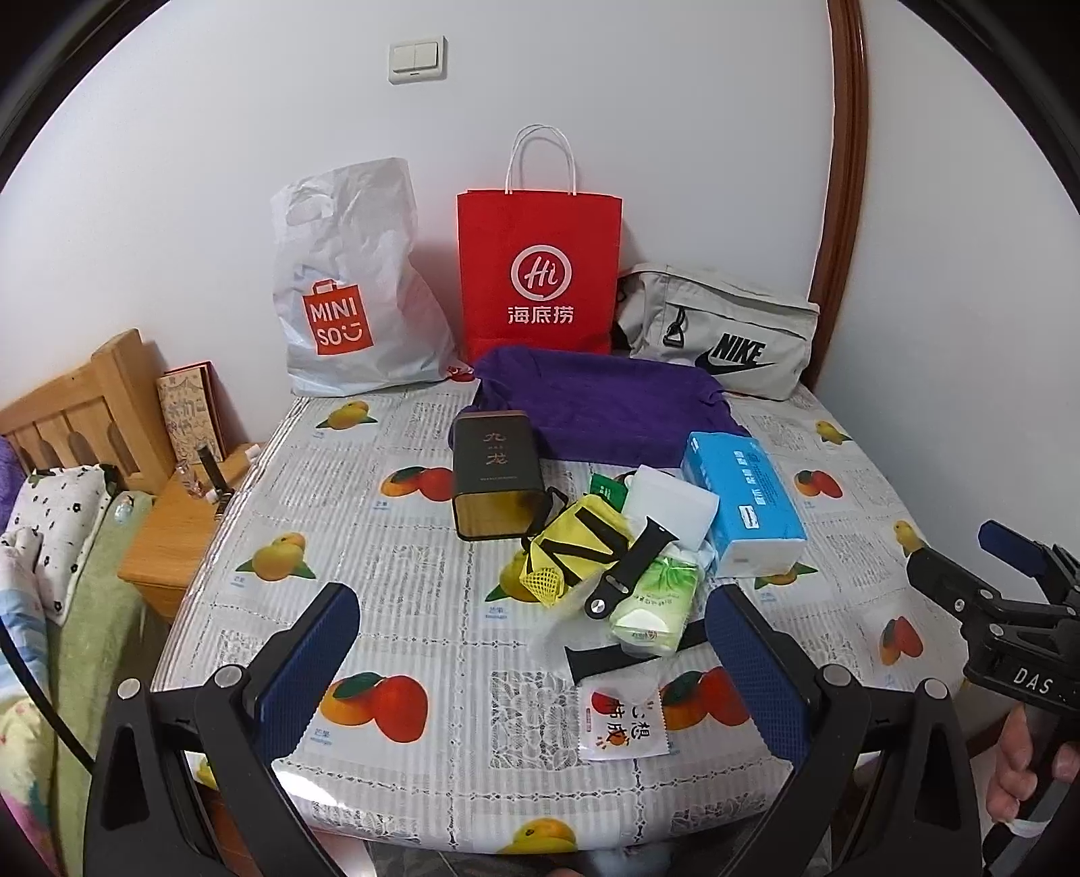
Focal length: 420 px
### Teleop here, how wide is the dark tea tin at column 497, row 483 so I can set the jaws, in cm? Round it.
8 cm

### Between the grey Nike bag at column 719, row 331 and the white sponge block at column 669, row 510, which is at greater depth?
the grey Nike bag

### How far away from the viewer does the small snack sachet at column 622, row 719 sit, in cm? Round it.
25 cm

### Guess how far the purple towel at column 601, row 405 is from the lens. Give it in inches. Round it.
22 in

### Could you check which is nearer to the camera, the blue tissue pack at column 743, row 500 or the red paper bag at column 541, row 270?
the blue tissue pack

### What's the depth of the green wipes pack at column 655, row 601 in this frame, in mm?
291 mm

